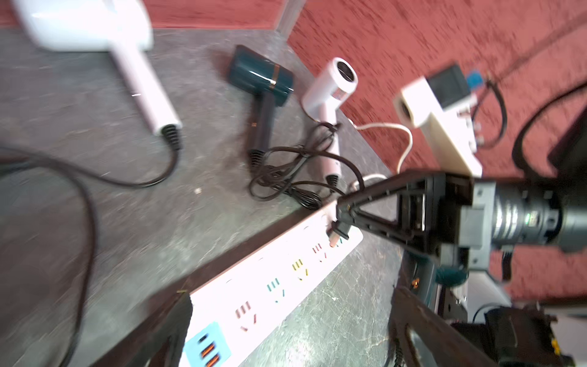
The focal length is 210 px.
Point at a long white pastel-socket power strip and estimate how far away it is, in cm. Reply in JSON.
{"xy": [243, 303], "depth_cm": 22.0}
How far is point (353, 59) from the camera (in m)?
0.564
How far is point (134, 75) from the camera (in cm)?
26.7
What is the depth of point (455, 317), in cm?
41.5
